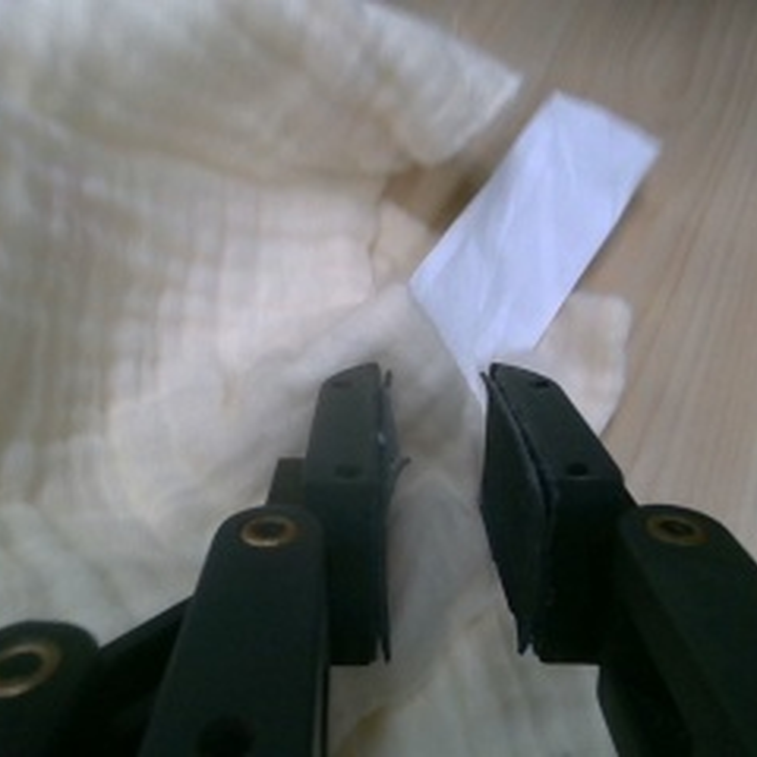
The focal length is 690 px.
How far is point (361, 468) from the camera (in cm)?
7.7
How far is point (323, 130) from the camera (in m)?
0.16
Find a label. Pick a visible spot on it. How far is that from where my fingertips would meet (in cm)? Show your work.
Where the fingertips would meet: at (427, 424), depth ≈ 11.4 cm
Label: at (537, 238), depth ≈ 16.0 cm
Forward = object depth - fingertip depth = 16.0 - 11.4 = 4.6 cm
Right of the fingertips ≈ 3.0 cm
Down from the fingertips ≈ -4.0 cm
Straight-line distance = √(forward² + right² + down²) = √(4.6² + 3.0² + (-4.0)²) = 6.8 cm
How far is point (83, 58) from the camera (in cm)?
13.1
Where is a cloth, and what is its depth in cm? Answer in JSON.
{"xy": [17, 285], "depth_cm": 11.1}
